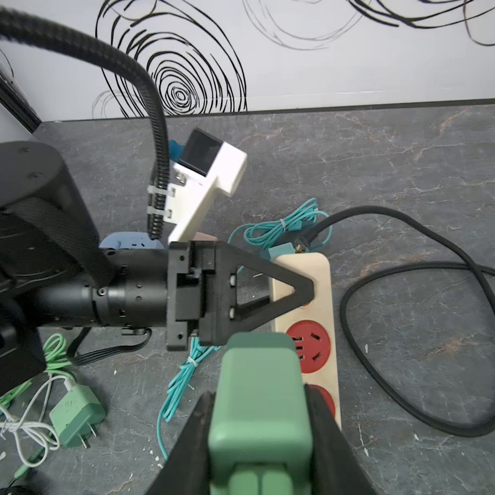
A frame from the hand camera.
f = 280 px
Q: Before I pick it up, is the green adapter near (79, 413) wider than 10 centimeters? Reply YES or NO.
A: NO.
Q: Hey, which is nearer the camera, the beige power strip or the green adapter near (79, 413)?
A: beige power strip
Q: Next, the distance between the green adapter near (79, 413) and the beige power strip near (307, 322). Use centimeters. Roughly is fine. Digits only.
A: 28
